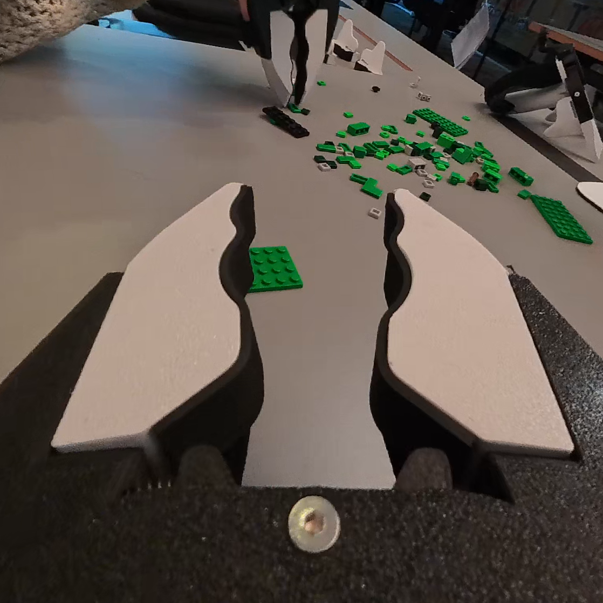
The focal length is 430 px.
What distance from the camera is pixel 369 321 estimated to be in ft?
0.78

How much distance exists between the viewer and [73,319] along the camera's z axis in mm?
84

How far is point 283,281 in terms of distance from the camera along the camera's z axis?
0.24 m

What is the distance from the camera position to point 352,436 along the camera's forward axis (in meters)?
0.19

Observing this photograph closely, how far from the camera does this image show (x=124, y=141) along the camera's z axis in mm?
302

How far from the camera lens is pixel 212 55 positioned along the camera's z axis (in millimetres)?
473

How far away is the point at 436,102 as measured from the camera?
1.798ft

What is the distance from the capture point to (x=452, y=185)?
37.8cm

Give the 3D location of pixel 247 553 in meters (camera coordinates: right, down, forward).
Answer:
(-0.006, 0.026, 0.053)

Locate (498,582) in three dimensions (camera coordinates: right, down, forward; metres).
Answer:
(0.021, 0.028, 0.050)

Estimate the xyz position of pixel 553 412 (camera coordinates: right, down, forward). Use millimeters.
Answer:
(38, 16, 68)

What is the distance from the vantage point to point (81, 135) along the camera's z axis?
295 mm
